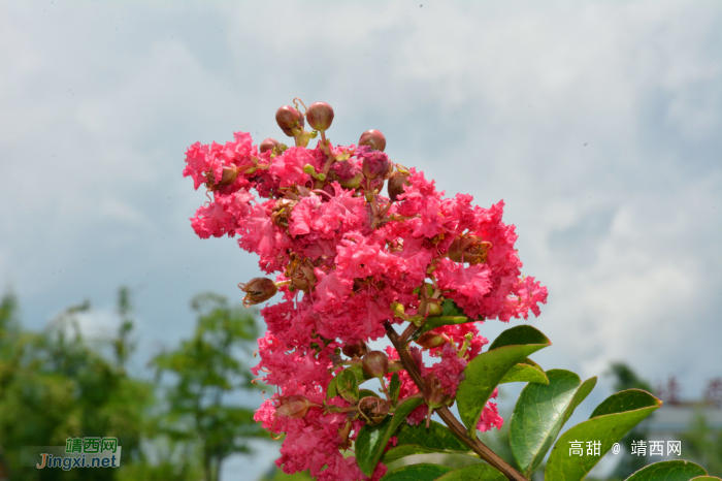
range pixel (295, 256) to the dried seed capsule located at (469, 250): 5 cm
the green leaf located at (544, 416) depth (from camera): 22 cm
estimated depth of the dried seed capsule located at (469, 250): 20 cm
